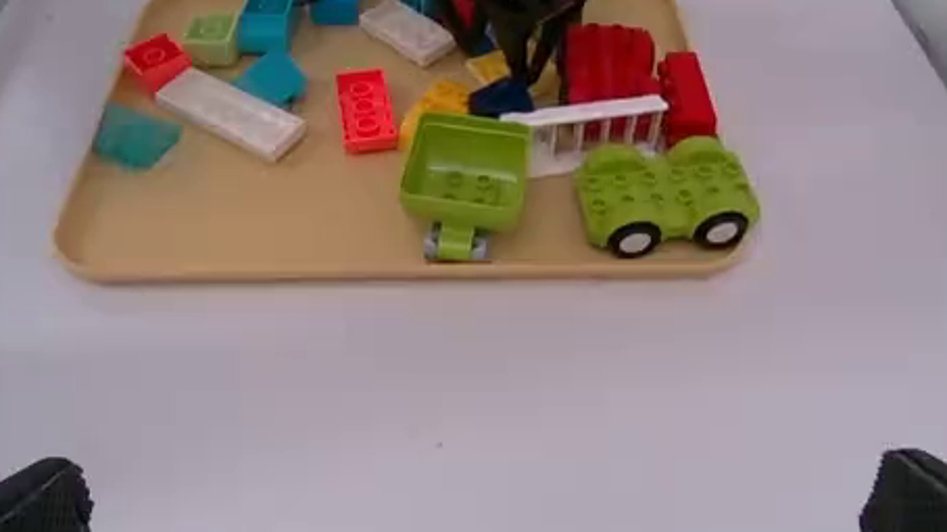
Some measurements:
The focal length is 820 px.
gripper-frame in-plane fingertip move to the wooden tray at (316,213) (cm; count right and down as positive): (-9.4, 13.7)
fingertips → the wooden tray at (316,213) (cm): 38.3
